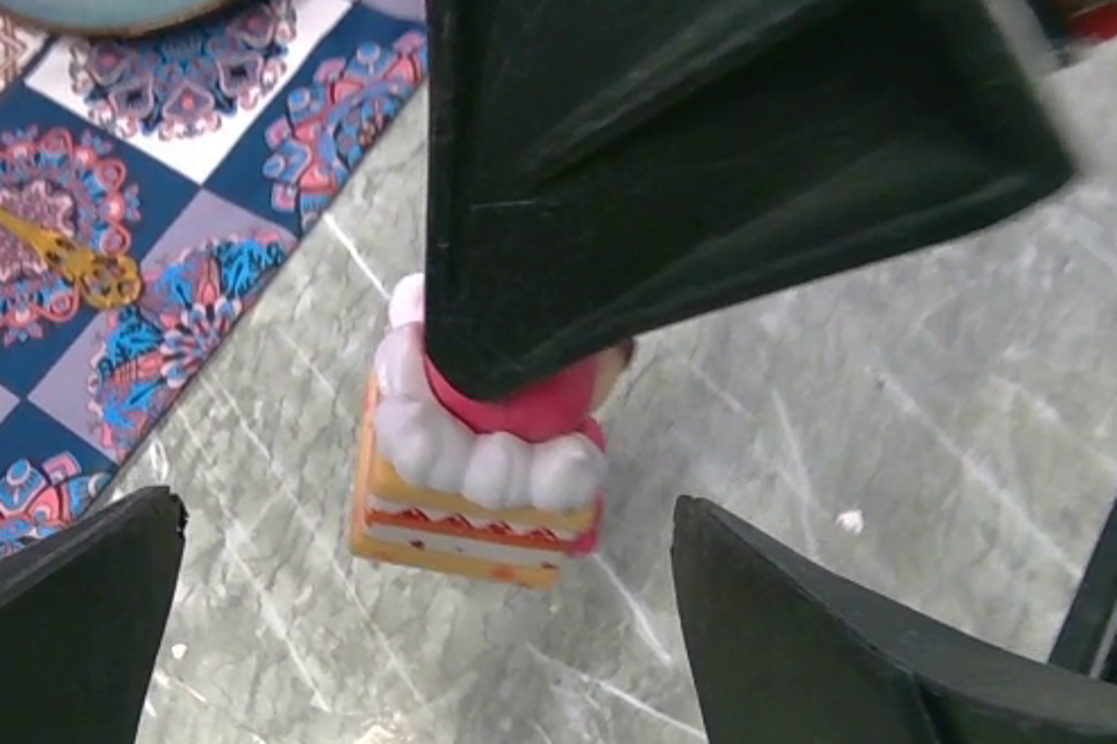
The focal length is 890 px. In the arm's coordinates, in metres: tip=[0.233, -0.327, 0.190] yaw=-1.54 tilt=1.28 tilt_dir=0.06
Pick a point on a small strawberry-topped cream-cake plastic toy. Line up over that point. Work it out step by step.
Small strawberry-topped cream-cake plastic toy: at (475, 487)
Going straight down, the gripper lands at: (425, 513)
Gap right in the image ≈ 0.010 m
Gap up in the image ≈ 0.001 m
Image right, in the arm's axes = (cos(yaw), sin(yaw)) = (cos(-1.54), sin(-1.54)) = (0.031, -1.000)
Image up, in the arm's axes = (-sin(yaw), cos(yaw)) = (1.000, 0.031)
Move = gap right × image right + gap up × image up = 0.010 × (0.031, -1.000) + 0.001 × (1.000, 0.031) = (0.001, -0.010) m
Goal = tip + move = (0.233, -0.327) + (0.001, -0.010) = (0.234, -0.337) m
Length of the move = √(0.001² + (-0.010)²) = 0.010 m
Lined up before moving (within 0.02 m)? 0.010 < 0.02, so yes
